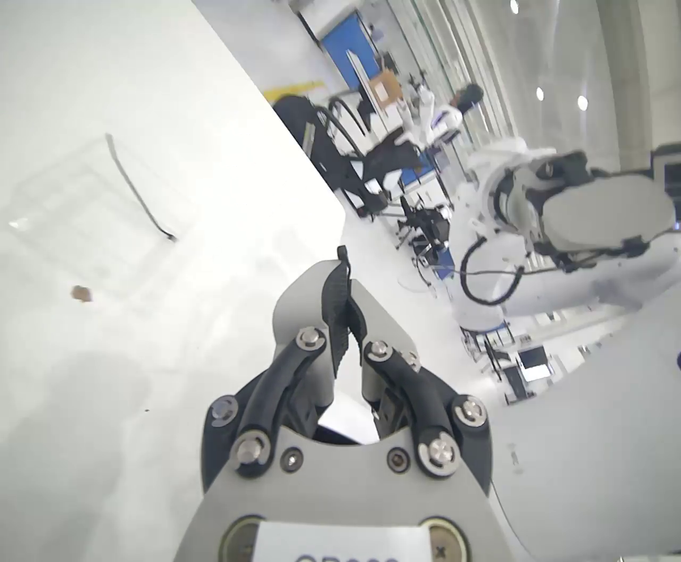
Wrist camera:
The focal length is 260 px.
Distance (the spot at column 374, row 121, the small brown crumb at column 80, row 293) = 8.4 ft
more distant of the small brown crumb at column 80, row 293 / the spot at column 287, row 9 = the spot at column 287, row 9
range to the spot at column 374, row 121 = 7.3 ft
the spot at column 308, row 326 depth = 0.3 ft
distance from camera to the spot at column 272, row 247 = 1.2 ft
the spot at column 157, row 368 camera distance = 0.6 ft
